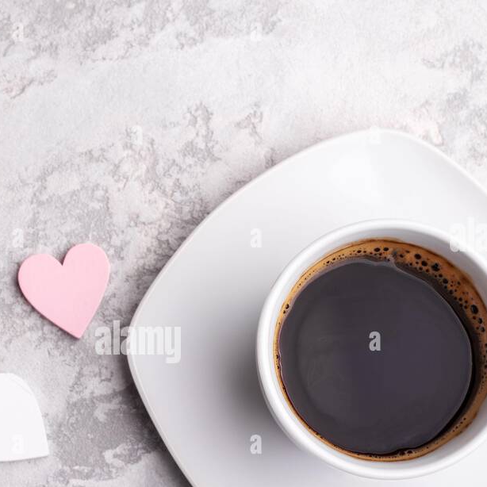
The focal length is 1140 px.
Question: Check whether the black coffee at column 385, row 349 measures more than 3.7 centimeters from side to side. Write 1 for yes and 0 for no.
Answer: 1

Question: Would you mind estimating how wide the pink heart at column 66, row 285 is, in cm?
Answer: 3.0 centimeters.

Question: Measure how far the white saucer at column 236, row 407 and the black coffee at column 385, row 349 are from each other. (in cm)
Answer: 5.2 centimeters.

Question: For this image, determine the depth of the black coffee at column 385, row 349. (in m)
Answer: 0.351 meters.

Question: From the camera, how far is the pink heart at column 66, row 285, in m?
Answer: 0.398 meters.

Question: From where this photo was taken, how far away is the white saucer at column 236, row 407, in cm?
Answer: 37.1 centimeters.

